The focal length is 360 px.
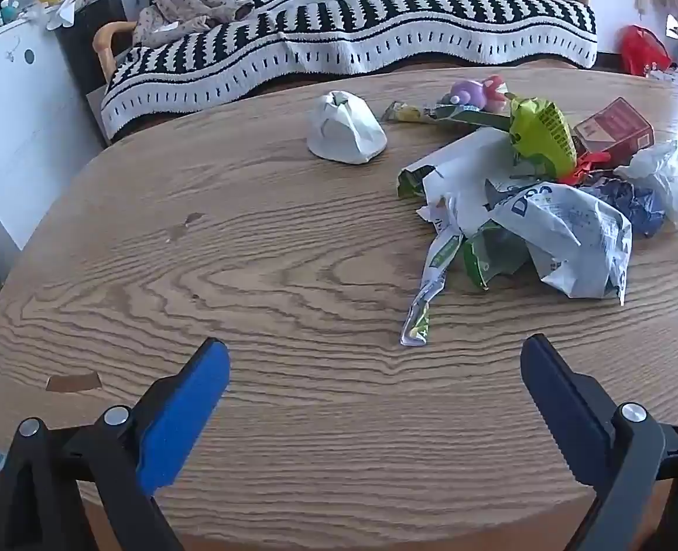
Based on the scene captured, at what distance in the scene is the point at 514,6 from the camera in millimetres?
755

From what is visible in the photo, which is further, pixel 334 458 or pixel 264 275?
pixel 264 275

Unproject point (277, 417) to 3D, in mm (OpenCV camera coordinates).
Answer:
(-35, 79, 186)

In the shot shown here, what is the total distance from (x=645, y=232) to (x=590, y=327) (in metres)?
0.105

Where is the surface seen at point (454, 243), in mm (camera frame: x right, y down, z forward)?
(74, -20, 224)

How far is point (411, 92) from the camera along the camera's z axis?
16.51 inches

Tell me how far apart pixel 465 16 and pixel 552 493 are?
1.081 m

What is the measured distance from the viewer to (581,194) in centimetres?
17.1

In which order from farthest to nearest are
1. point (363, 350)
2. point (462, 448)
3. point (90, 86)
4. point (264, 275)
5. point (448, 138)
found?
point (90, 86) → point (448, 138) → point (264, 275) → point (363, 350) → point (462, 448)

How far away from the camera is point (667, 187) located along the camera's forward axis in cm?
18.3

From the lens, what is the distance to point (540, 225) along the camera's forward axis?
17.1 cm

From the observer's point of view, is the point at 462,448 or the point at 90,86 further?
the point at 90,86

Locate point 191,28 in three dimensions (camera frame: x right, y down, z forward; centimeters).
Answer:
(-50.2, -77.3, 89.3)

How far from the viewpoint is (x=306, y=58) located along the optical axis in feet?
2.756

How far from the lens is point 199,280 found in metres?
0.262

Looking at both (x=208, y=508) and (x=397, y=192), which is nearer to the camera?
(x=208, y=508)

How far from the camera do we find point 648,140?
20.9 cm

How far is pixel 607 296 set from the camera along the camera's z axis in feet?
0.627

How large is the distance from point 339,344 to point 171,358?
114mm

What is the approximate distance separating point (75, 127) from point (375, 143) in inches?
63.58

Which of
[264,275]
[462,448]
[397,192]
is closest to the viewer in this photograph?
[462,448]

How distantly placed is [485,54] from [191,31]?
928mm

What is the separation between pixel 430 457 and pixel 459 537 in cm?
4.6
